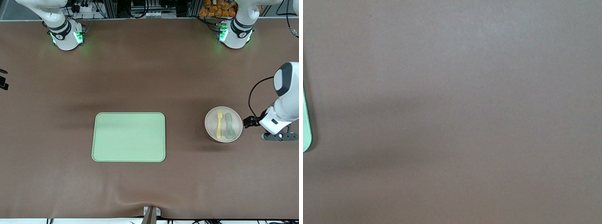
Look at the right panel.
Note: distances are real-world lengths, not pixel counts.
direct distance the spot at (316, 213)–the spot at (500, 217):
38.4 centimetres
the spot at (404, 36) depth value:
55.1 centimetres
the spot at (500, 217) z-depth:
62.4 centimetres
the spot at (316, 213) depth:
59.5 centimetres
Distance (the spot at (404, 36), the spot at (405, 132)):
17.9 centimetres
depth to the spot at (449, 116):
58.1 centimetres
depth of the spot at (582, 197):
62.9 centimetres
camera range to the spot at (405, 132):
58.0 centimetres
